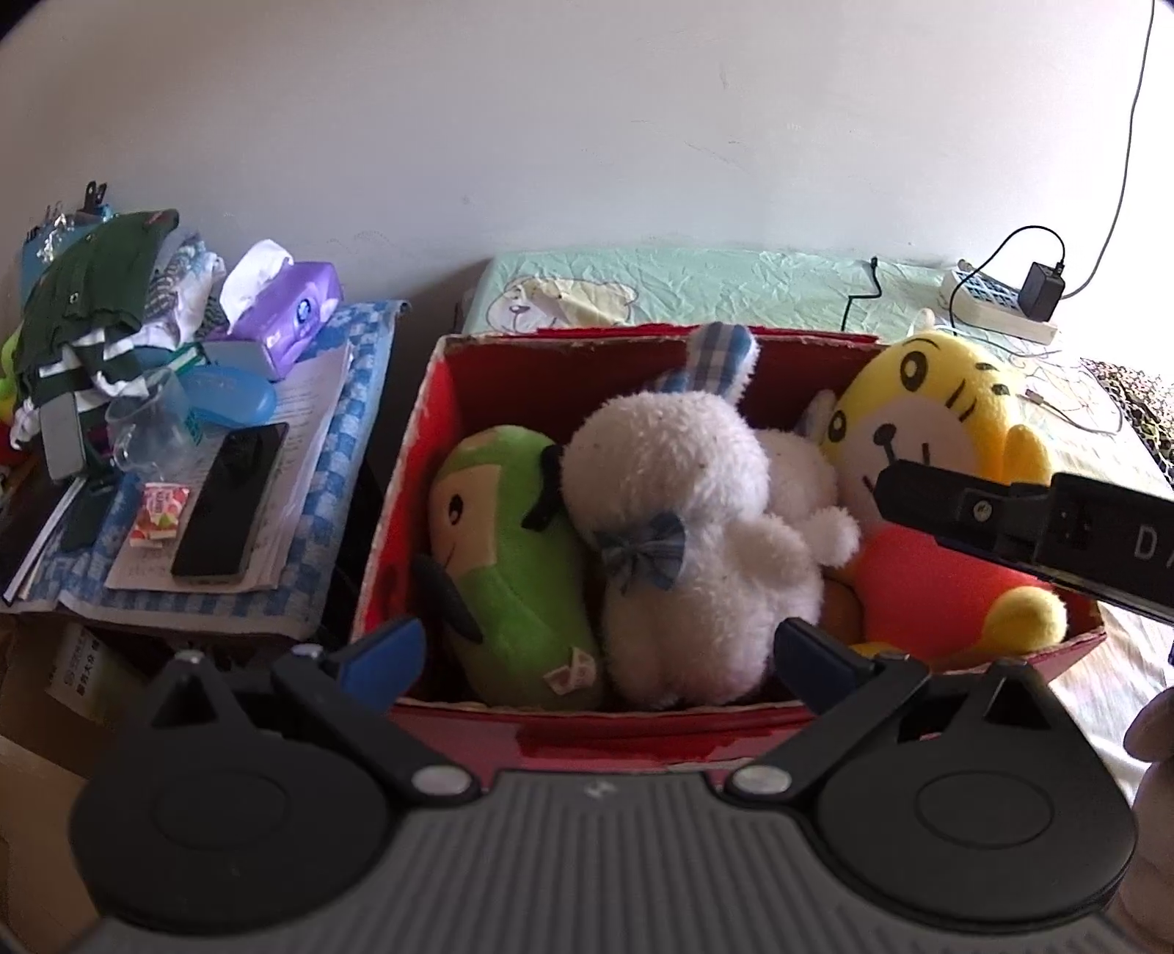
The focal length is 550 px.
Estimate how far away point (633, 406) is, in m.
0.19
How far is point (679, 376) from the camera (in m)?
0.25
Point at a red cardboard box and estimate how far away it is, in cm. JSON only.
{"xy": [544, 382], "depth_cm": 27.9}
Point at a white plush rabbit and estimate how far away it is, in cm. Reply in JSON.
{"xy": [666, 478], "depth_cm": 17.4}
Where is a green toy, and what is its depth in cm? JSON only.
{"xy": [503, 571], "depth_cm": 19.4}
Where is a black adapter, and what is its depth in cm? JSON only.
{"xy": [1041, 289], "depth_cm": 45.4}
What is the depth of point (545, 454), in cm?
21.9
